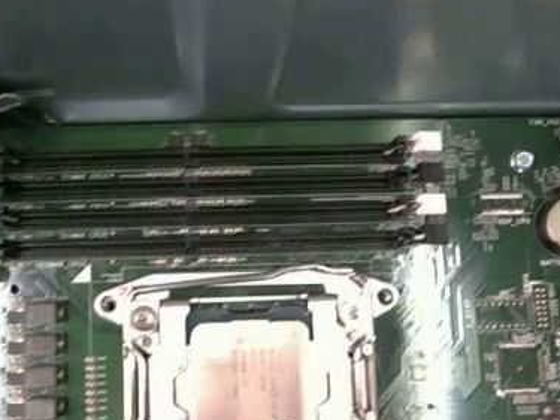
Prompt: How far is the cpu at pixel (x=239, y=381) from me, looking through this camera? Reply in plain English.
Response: The cpu at pixel (x=239, y=381) sits 19.1 cm from the camera.

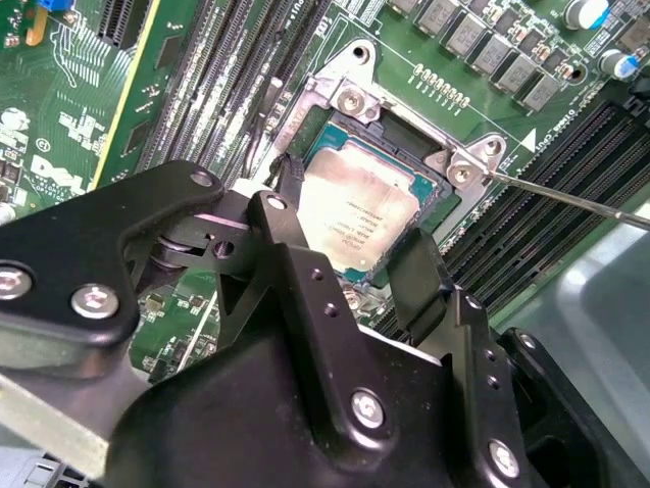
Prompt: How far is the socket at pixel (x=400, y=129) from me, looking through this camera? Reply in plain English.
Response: The socket at pixel (x=400, y=129) sits 13.9 cm from the camera.

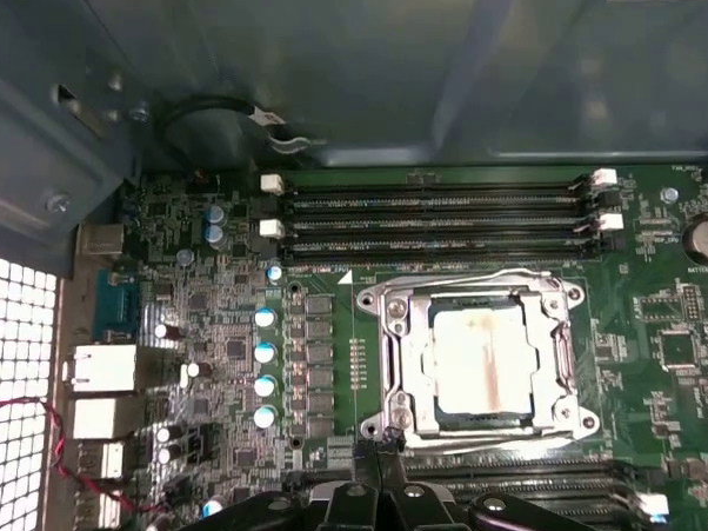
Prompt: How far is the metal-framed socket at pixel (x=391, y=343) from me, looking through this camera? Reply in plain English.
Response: The metal-framed socket at pixel (x=391, y=343) sits 20.3 cm from the camera.

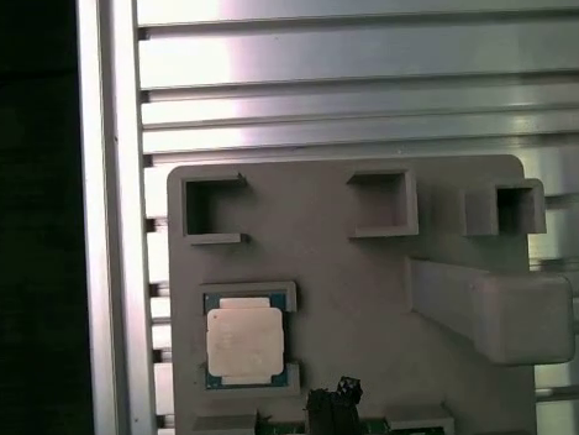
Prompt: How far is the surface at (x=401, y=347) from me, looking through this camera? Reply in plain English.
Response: The surface at (x=401, y=347) sits 29.3 cm from the camera.

